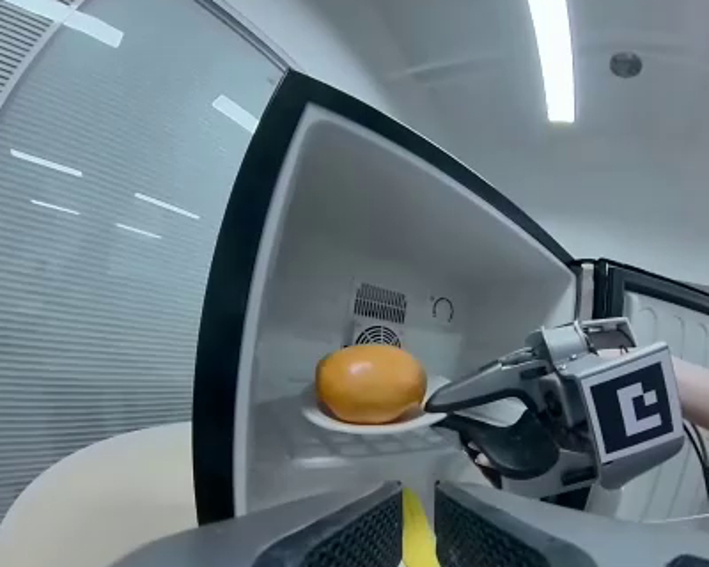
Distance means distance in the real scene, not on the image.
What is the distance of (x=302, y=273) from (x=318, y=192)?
14.1 cm

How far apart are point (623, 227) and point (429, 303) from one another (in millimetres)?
2772

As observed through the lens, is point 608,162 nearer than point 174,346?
No

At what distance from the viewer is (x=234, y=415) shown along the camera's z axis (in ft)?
0.41

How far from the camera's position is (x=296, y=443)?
0.19 meters

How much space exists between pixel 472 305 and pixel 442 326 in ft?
0.22

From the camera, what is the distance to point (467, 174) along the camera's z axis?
212 millimetres

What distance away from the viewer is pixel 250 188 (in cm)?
14.7

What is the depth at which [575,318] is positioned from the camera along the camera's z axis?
280 mm

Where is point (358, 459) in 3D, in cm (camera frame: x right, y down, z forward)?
(-0.1, 13.9, 18.4)

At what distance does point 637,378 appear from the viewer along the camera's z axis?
0.08 m

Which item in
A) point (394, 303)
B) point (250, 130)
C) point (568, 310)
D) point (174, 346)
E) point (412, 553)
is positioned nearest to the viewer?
point (412, 553)

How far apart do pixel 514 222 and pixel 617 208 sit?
9.505ft

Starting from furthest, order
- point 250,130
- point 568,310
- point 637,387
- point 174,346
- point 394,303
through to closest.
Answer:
point 250,130 > point 174,346 > point 394,303 > point 568,310 > point 637,387

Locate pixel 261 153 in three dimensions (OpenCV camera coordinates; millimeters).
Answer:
(-53, -74, 152)

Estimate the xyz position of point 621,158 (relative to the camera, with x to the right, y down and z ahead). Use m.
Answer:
(2.502, -1.446, 1.842)

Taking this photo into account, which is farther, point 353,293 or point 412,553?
point 353,293

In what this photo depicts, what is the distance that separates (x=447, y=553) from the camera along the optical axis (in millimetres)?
67

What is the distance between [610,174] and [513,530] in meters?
3.29

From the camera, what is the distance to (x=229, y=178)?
3.877 ft

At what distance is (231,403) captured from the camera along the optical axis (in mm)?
127

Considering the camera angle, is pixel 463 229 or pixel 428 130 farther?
pixel 428 130

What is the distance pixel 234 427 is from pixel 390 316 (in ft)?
1.00
